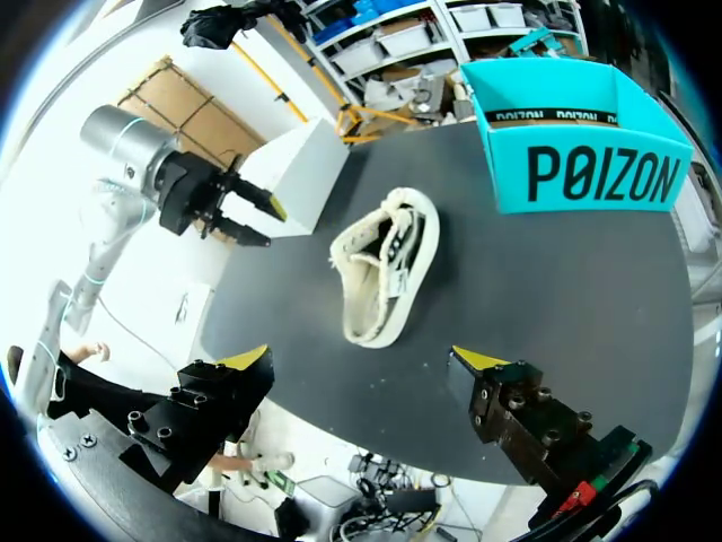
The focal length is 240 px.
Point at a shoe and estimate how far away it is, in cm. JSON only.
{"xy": [381, 256], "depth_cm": 28.6}
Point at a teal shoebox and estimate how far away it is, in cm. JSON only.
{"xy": [543, 160], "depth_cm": 20.9}
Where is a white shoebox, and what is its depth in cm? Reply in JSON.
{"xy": [299, 164], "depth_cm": 49.0}
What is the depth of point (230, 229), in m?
0.300
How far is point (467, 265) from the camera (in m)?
0.321
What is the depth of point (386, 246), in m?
0.288
